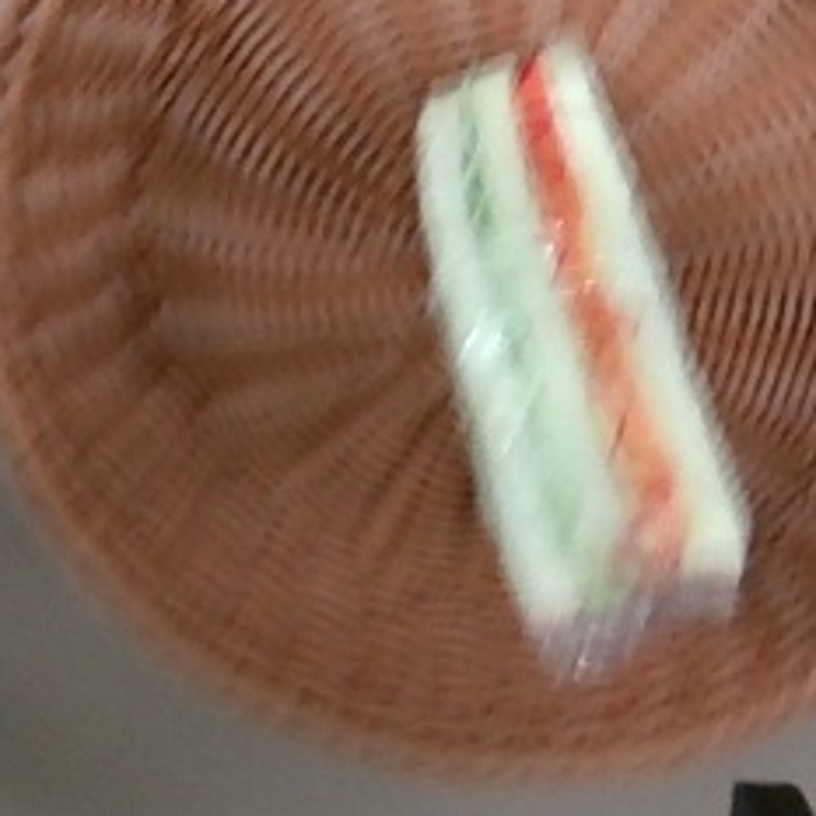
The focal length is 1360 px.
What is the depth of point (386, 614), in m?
0.417
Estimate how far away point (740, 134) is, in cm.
37.2
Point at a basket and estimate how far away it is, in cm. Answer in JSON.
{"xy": [152, 141], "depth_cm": 38.8}
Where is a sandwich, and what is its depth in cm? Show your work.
Position in the image: (572, 351)
Endpoints: (459, 397), (681, 320)
Size in pixels = sqrt((681 - 459)^2 + (397 - 320)^2) = 235 px
Real size: about 5.4 cm
Distance from the camera = focal length * real size / size in pixels = 1360 * 5.4 / 235 = 31.3 cm
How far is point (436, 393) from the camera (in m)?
0.398
